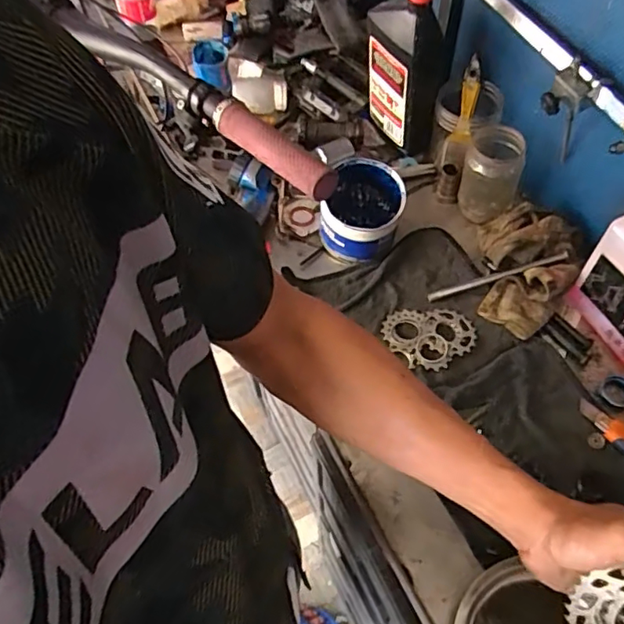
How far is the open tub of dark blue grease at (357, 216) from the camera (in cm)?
70.7
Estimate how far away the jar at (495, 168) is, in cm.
73.9
